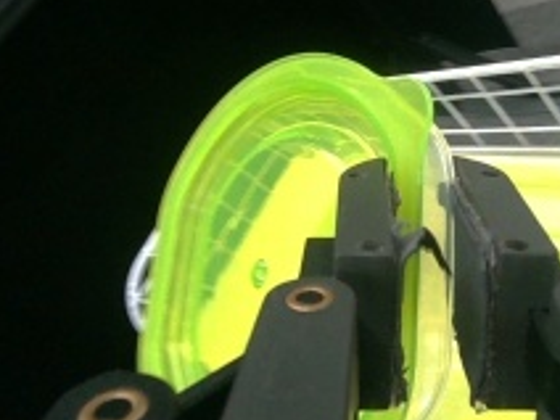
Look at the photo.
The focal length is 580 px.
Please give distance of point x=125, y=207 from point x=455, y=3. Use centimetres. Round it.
96 cm
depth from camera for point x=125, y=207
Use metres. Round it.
1.25 m
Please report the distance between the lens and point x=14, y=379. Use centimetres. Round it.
118 cm
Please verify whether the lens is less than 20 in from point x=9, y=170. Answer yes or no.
no
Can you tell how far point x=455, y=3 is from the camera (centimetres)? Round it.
143 cm
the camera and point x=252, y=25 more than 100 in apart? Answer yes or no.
no
